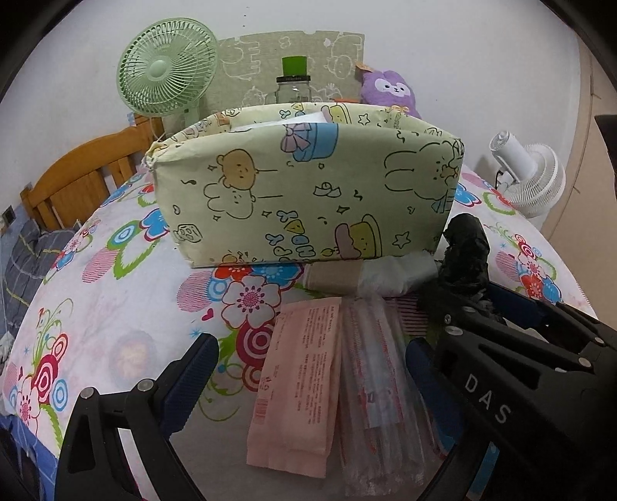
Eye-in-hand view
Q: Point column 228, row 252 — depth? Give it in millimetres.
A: Depth: 157 millimetres.
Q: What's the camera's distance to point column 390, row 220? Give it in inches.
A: Approximately 5.6 inches.
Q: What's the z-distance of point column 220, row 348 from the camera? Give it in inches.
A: Close to 5.0 inches.
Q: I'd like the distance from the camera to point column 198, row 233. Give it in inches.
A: The depth is 5.5 inches.
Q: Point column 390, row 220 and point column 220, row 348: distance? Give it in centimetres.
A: About 13.1 centimetres.
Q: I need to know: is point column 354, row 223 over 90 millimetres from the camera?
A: yes
